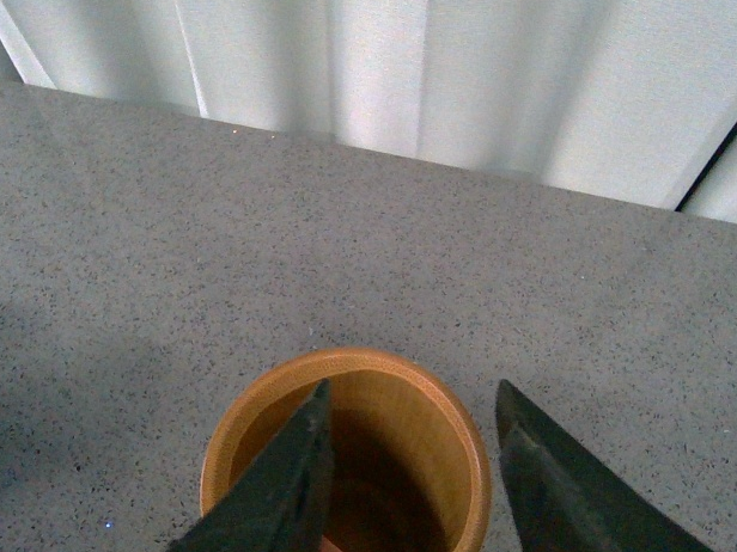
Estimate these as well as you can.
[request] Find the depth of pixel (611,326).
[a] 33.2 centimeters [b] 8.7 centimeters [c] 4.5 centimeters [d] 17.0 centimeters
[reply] a
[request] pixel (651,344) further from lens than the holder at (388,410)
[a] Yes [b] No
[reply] a
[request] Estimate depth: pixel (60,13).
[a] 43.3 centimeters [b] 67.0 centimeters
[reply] a
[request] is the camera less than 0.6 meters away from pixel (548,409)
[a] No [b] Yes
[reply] b
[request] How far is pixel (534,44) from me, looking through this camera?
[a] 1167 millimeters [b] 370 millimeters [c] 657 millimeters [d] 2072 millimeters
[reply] b
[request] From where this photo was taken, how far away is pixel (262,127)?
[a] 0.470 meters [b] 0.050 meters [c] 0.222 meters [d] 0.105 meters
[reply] a
